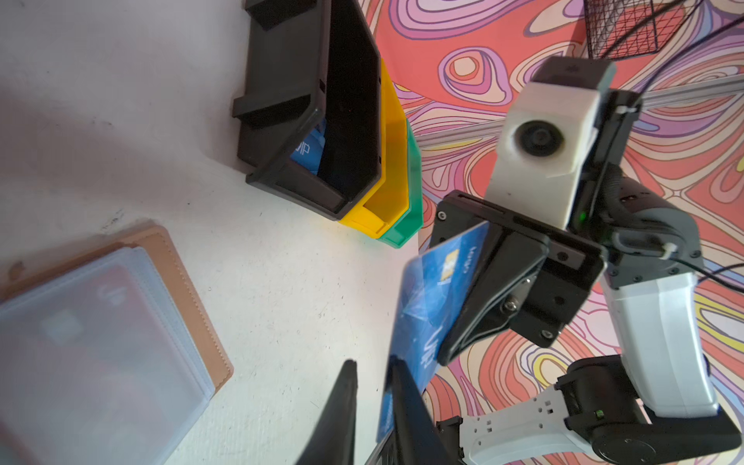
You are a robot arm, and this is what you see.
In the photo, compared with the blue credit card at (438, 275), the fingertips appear lower.
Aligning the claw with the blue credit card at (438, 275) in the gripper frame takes 2.7cm to the right and 2.5cm up.
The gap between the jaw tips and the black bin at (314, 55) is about 18.3cm.
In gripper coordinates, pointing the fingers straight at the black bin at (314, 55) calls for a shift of 3.8cm to the left and 10.7cm up.
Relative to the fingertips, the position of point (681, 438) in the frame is lower.
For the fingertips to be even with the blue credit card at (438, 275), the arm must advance 2.4cm.
